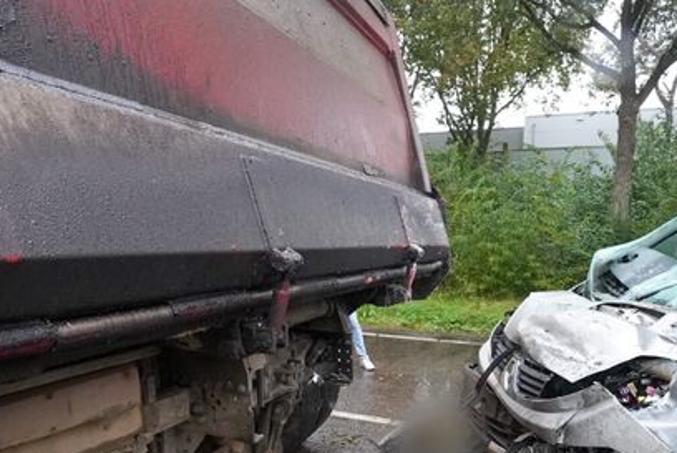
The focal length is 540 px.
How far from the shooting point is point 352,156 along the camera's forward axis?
260 centimetres

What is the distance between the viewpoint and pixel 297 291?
1.84 metres

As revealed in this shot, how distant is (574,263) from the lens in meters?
8.45

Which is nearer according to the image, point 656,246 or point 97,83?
point 97,83

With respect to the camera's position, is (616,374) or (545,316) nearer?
(616,374)

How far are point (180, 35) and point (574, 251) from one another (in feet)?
26.1

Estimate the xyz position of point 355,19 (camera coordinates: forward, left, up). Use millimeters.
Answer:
(3059, -130, 1059)

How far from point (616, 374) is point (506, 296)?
6.81 m

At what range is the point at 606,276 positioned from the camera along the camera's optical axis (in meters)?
3.52

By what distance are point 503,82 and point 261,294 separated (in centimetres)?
1496

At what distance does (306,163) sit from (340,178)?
21 cm

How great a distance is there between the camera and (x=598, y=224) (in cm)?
904

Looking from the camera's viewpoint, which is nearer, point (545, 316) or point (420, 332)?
point (545, 316)

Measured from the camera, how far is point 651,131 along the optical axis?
37.0 feet

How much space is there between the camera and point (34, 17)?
4.63 feet

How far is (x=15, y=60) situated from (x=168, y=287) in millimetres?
544

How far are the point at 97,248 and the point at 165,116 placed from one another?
1.66ft

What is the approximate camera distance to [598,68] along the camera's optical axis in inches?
328

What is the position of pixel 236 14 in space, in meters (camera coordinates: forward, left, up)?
(2.07, 0.31, 0.70)

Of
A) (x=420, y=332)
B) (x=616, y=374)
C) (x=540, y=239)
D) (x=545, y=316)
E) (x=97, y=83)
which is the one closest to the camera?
(x=97, y=83)

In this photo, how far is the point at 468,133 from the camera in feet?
54.7

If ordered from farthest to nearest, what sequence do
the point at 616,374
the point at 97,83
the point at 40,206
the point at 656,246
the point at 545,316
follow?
1. the point at 656,246
2. the point at 545,316
3. the point at 616,374
4. the point at 97,83
5. the point at 40,206

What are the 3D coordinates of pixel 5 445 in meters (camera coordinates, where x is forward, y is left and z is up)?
(1.36, 0.74, -0.51)
